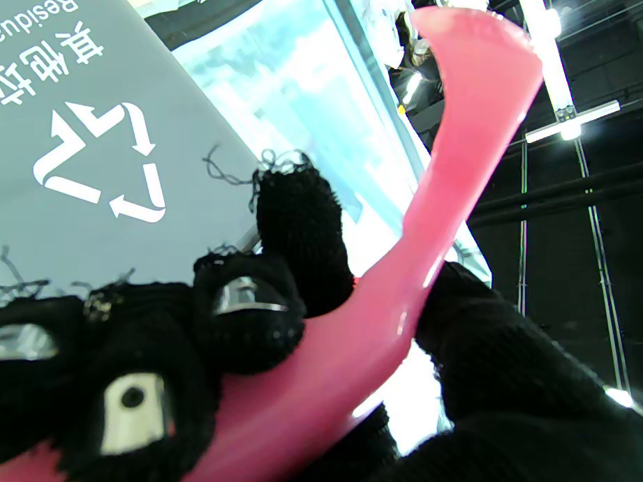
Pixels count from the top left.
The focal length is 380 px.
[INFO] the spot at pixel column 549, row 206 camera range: 3.5 metres
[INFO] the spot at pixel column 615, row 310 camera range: 2.7 metres
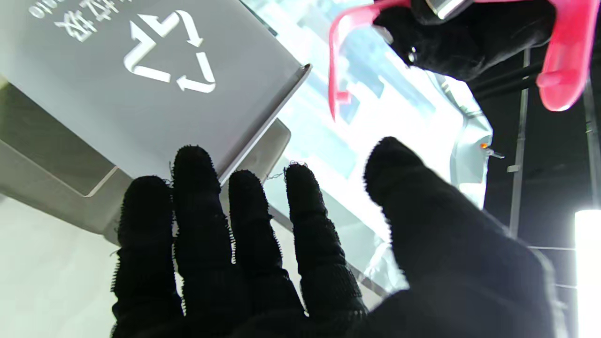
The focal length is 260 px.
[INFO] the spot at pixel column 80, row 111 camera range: 0.2 metres
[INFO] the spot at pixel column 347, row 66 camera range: 0.8 metres
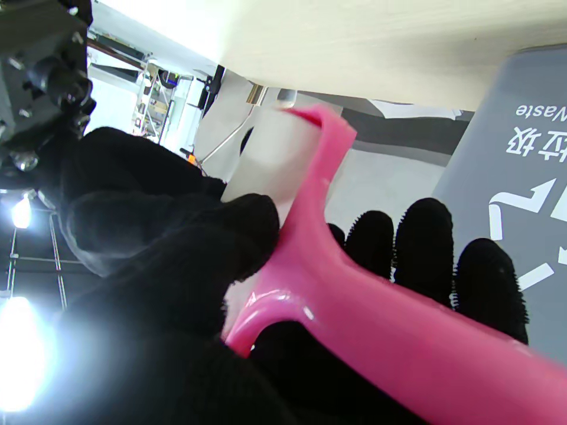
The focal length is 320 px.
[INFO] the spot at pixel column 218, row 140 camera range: 1.0 metres
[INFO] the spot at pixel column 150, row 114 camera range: 4.7 metres
